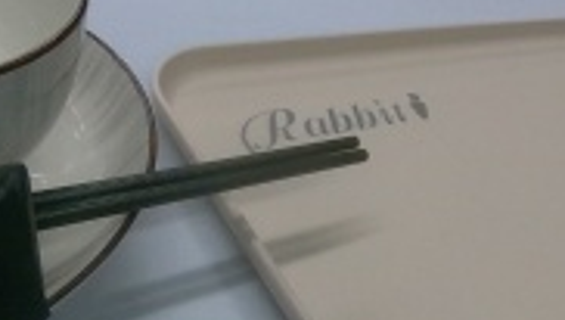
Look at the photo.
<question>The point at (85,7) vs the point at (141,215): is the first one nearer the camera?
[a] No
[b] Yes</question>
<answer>b</answer>
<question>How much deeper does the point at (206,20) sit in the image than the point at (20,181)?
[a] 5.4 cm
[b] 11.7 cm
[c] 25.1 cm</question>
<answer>c</answer>
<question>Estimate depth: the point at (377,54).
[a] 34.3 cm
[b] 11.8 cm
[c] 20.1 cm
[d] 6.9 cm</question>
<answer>a</answer>
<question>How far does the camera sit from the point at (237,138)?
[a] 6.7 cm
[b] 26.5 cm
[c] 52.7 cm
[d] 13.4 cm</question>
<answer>b</answer>
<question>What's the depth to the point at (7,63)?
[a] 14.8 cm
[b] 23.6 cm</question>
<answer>a</answer>
